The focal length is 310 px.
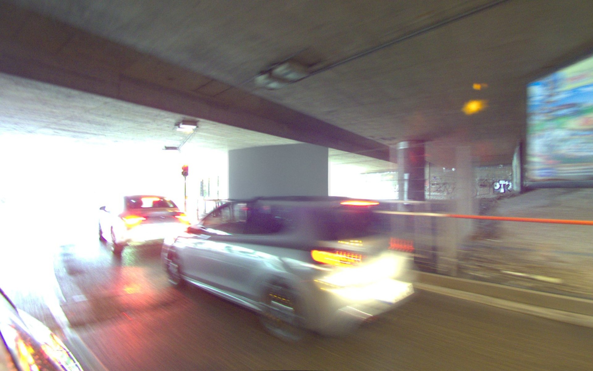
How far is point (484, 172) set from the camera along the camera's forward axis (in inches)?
1580

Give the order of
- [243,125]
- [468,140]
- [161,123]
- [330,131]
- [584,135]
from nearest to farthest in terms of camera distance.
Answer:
[584,135], [161,123], [243,125], [468,140], [330,131]

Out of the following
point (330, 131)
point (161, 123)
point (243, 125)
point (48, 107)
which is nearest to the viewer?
point (48, 107)

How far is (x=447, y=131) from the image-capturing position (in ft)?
53.1

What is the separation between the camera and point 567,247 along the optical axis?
514cm

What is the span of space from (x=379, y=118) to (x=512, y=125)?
293 inches

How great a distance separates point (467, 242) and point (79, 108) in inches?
527

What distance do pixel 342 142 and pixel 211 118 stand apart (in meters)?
13.9

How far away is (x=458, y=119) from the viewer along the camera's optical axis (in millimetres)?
13395

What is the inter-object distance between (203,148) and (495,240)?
19955 millimetres

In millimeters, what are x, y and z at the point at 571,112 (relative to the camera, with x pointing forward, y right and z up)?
(7032, 6383, 1589)

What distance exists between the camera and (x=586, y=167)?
6645mm

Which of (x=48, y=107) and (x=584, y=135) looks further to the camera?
(x=48, y=107)

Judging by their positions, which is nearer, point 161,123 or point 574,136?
point 574,136

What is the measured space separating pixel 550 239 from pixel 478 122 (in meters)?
10.1

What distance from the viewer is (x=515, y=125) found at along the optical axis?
15.0m

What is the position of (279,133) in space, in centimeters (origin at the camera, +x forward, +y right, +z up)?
(1806, -75, 291)

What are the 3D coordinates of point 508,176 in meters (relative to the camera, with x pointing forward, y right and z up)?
(38.02, 26.75, 0.93)

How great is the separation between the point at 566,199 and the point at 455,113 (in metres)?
5.64

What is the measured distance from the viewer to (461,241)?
7.02 metres

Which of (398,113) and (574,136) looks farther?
(398,113)

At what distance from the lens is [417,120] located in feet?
44.7

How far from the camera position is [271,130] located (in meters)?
17.4
